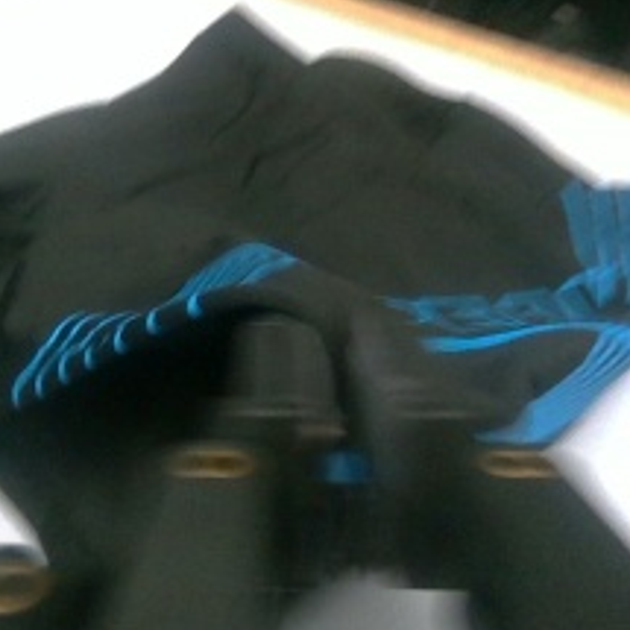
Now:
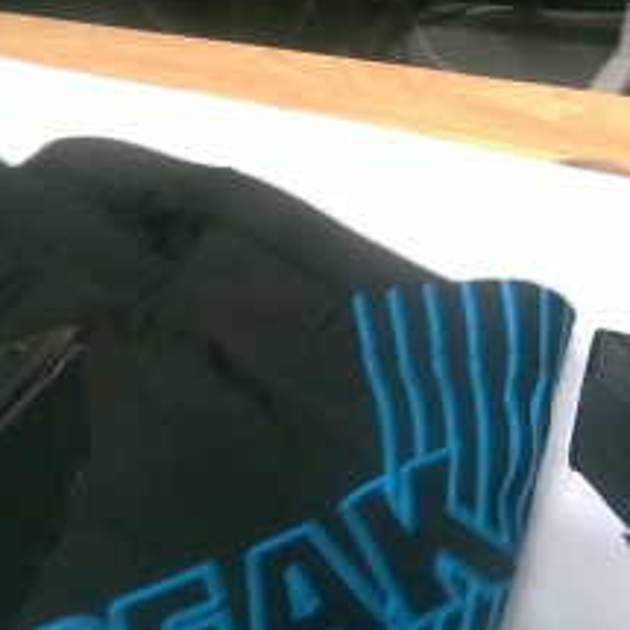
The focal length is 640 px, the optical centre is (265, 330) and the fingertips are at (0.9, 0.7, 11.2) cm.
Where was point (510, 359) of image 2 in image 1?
out of view
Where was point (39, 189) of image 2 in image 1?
[332, 85]
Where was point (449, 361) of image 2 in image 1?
[629, 231]
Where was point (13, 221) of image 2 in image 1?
[314, 99]
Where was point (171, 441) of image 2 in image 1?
[441, 237]
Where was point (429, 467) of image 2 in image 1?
[612, 277]
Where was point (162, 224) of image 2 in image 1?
[420, 124]
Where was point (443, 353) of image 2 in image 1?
[626, 226]
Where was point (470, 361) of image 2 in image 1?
out of view
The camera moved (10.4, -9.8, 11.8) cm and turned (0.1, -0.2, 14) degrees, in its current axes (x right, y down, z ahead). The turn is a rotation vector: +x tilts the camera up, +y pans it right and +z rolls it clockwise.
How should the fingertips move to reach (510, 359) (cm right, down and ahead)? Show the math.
Same point in image 1: out of view, so can't triangulate
Depth ≈ 18.8 cm
Right of the camera = (x - centre x) × depth / focal length = (510 - 265) × 18.8 / 640 = 7.2 cm
Down from the camera = (y - centre y) × depth / focal length = (359 - 330) × 18.8 / 640 = 0.9 cm
From the fingertips = (right, down, depth) - fingertips = (7.2, 0.9, 18.8) - (0.9, 0.7, 11.2) = (6.3, 0.2, 7.6) cm
Would closing now pinch that exact spot? no
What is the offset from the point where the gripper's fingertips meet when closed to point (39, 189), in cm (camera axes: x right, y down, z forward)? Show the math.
Same point in image 1: (332, 85)
Lens distortion: small
Without the rotation = (332, 85) rotated by (-0.1, 0.2, -14) degrees = (273, 77)
Shift in x = 273 - 39 = 234 px
Pixels from centre = 273 - 265 = 8 px
Depth = (focal length × move right - pixels from centre × move ahead) / shift = (640 × 10.4 - 8 × 11.8) / 234 = (6656 - 94.4) / 234 = 6561.6 / 234 = 28.0 cm
Right of the camera = (x - centre x) × depth / focal length = (39 - 265) × 28.0 / 640 = -9.9 cm
Down from the camera = (y - centre y) × depth / focal length = (189 - 330) × 28.0 / 640 = -6.2 cm
From the fingertips = (right, down, depth) - fingertips = (-9.9, -6.2, 28.0) - (0.9, 0.7, 11.2) = (-10.8, -6.9, 16.8) cm
Would closing now pinch that exact spot? no
